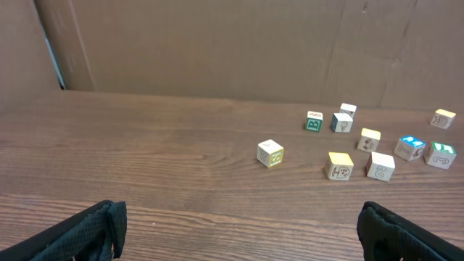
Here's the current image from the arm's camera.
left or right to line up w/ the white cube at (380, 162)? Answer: right
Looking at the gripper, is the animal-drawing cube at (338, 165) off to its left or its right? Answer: right
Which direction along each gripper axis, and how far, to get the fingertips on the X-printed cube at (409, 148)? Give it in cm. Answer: right: 30.3 centimetres, then down: 13.0 centimetres, then forward: 27.5 centimetres
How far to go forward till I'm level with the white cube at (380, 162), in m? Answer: 0.225 metres
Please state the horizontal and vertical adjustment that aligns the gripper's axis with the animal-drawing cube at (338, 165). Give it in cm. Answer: right: 15.7 centimetres, then down: 12.7 centimetres
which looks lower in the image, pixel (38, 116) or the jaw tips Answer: the jaw tips
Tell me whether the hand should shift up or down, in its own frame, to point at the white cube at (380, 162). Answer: down
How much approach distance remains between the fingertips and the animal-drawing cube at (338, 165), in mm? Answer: 220 millimetres
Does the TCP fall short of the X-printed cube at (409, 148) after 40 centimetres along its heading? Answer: nope
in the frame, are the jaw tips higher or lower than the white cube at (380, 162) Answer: lower
